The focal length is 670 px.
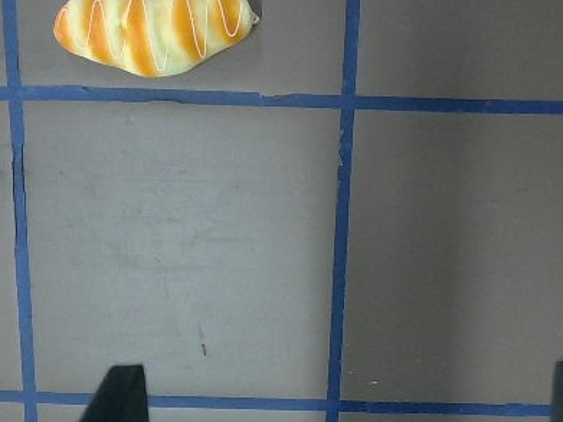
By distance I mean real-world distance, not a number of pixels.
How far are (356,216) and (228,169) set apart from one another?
101 millimetres

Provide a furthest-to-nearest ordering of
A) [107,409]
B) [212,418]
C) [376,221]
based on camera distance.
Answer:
1. [212,418]
2. [376,221]
3. [107,409]

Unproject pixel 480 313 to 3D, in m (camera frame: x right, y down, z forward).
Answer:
(0.153, 0.079, 0.514)

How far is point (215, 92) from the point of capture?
486mm

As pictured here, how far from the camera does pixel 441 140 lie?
19.22 inches

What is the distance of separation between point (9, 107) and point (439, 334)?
0.363 metres

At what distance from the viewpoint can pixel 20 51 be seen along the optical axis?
0.483 m

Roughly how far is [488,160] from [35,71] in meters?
0.333

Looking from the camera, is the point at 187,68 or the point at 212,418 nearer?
the point at 187,68

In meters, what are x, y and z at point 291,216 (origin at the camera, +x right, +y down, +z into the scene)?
(0.008, 0.004, 0.503)

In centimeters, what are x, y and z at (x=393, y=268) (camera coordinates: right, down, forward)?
(8.5, 4.4, 50.9)

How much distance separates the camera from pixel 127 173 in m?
0.499

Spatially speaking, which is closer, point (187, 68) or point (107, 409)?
point (107, 409)

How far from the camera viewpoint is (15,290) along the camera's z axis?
0.520 meters

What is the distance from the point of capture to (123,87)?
48.6cm

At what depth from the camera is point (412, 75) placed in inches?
18.88

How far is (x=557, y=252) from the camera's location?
1.650ft

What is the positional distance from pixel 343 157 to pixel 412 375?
0.593 feet

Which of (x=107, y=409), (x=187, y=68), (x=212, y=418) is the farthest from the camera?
(x=212, y=418)

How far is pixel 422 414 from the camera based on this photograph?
0.532m

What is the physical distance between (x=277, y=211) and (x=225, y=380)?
0.143m

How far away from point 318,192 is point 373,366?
145mm
